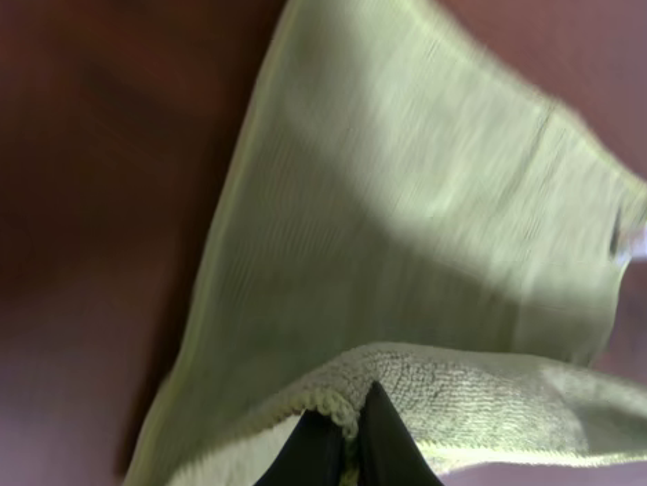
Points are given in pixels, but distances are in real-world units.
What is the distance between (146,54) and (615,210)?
0.30 metres

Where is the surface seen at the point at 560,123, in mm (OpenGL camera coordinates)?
(129, 65, -235)

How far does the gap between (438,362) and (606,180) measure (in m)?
0.22

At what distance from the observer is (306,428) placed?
0.232ft

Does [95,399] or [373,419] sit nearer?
[373,419]

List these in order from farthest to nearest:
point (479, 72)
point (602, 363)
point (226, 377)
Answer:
point (602, 363) > point (479, 72) > point (226, 377)

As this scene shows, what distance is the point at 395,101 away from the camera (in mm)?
163

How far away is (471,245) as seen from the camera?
204 mm

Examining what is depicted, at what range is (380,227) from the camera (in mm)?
169

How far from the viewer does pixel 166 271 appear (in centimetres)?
12.9

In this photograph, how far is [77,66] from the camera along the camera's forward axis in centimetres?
10.8

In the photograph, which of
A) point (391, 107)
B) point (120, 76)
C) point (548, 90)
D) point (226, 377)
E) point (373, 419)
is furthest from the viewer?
point (548, 90)

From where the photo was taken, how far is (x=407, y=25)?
0.16 meters

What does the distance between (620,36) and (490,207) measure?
156mm

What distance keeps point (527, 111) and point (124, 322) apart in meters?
0.20

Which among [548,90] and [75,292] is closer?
[75,292]

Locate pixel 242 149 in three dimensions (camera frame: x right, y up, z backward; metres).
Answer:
(-0.024, 0.027, -0.133)

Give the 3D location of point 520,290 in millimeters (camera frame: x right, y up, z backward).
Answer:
(107, -26, -237)

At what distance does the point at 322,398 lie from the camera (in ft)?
0.27

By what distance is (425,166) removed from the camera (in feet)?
0.58

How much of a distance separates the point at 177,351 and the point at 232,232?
39 millimetres

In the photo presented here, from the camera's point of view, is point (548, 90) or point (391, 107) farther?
point (548, 90)

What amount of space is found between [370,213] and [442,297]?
0.06m
